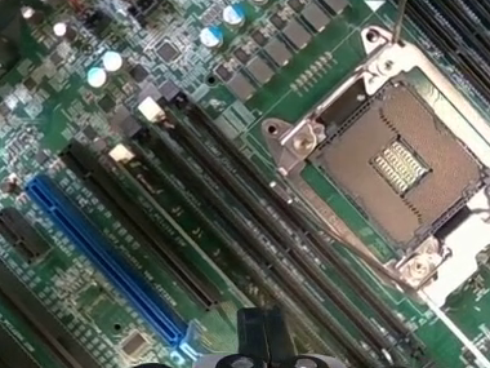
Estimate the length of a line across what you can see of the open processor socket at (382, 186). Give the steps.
Real size ≈ 7.8 cm
Edges: (333, 232), (473, 105)
Size in the image = √((473 - 333)² + (232 - 105)²) = 189 px
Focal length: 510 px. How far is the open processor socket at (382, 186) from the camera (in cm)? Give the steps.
Depth = focal length × real size / size in the image = 510 × 7.8 / 189 = 21.0 cm
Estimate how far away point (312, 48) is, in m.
0.212
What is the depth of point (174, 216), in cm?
21.5
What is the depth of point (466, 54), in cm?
20.4
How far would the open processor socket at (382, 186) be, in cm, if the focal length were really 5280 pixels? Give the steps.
Depth = focal length × real size / size in the image = 5280 × 7.8 / 189 = 217.9 cm
